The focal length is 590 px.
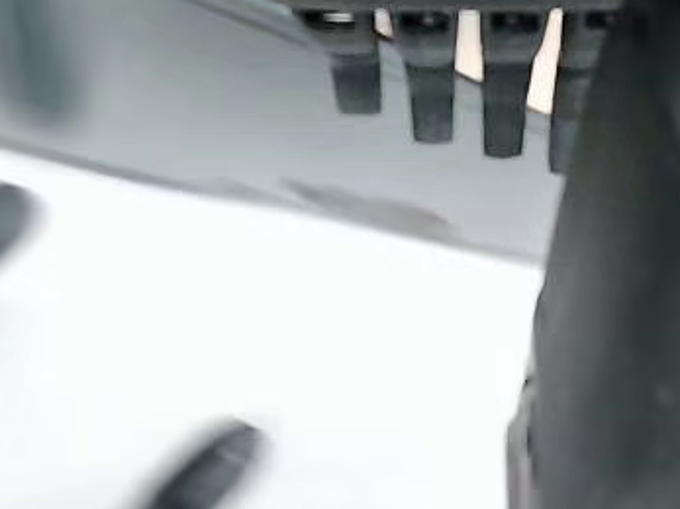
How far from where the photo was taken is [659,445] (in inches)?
2.83

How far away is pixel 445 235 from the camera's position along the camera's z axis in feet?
2.18

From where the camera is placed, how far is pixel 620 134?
2.44 inches

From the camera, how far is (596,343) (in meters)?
0.07

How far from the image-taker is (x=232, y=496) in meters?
0.62

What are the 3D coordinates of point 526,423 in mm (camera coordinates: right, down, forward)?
(33, 30, 104)

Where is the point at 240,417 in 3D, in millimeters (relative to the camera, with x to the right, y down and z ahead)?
(-92, 158, 634)

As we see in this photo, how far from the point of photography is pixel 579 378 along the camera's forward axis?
0.08 m

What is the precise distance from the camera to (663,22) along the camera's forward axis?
53 mm

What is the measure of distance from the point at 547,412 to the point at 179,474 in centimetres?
57.2

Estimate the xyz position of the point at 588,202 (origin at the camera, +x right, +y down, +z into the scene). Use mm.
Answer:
(31, -6, 70)

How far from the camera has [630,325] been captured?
67 mm

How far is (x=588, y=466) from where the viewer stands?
0.08 meters
